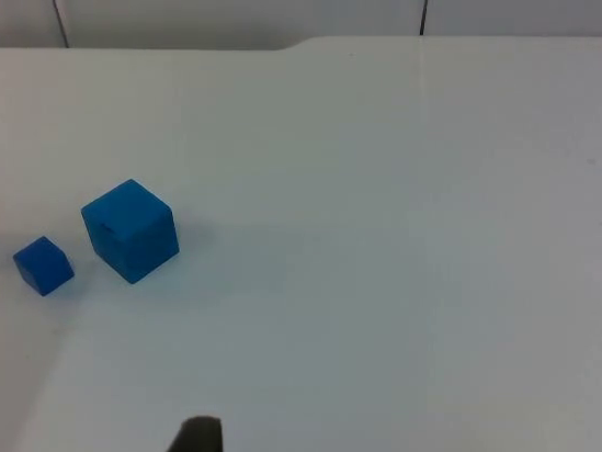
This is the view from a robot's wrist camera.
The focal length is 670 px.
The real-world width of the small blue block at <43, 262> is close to 3.4 centimeters.
